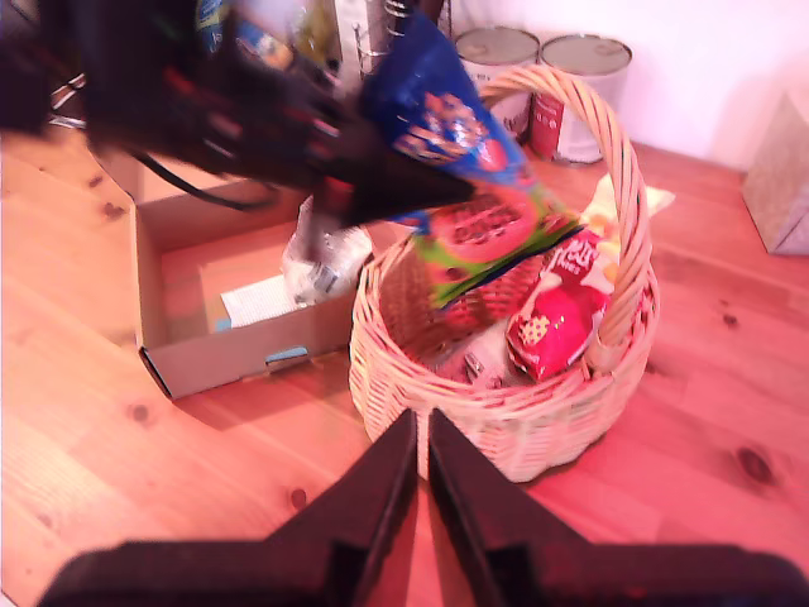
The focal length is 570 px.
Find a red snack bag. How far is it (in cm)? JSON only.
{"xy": [560, 315], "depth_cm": 33.0}
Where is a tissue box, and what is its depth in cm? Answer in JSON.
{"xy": [776, 183], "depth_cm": 56.5}
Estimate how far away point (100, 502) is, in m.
0.41
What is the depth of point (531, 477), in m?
0.38
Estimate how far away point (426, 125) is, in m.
0.29
